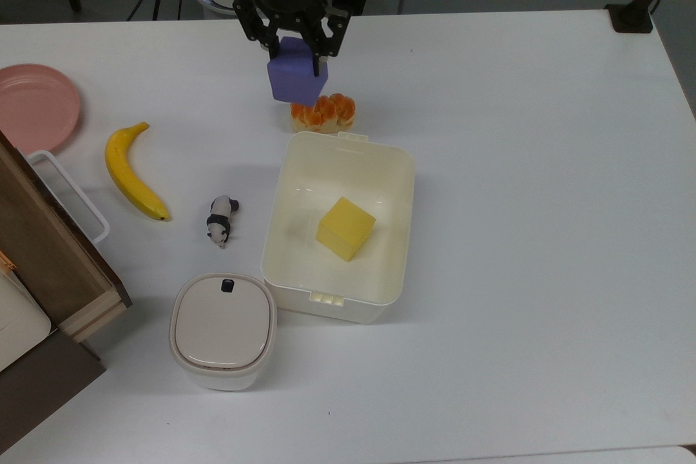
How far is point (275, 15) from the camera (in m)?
0.66
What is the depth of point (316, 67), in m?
0.73
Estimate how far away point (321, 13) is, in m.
0.64
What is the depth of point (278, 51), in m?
0.75
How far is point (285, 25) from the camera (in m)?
0.68
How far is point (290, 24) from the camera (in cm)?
67.3
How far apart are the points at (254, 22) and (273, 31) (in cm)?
4.5
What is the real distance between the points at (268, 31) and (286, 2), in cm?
7.8
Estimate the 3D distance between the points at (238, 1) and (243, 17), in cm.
2.2
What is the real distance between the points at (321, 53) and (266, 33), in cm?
7.0
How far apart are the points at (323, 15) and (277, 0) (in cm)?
6.2
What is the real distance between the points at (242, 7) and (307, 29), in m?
0.08
